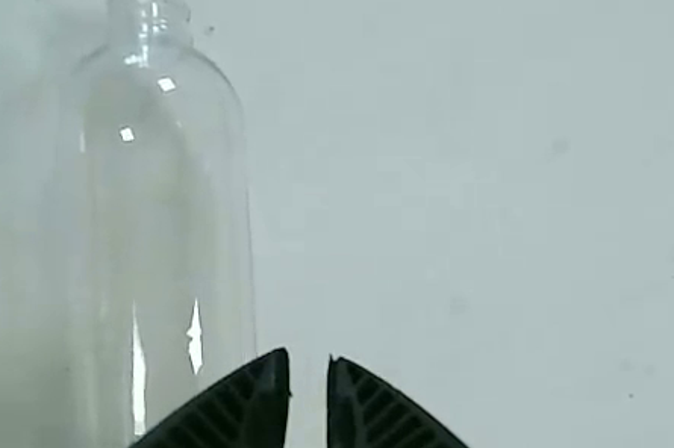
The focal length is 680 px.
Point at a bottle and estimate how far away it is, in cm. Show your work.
Pixel: (155, 236)
Endpoints: (60, 219), (248, 206)
Size in pixels = sqrt((248 - 60)^2 + (219 - 206)^2) = 188 px
Real size ≈ 5.1 cm
Distance = focal length * real size / size in pixels = 680 * 5.1 / 188 = 18.4 cm
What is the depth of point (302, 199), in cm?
21.0
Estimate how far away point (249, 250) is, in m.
0.201
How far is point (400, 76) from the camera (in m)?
0.231
